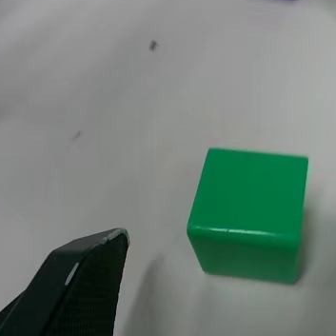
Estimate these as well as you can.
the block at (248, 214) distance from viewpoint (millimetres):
100
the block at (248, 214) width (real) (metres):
0.030
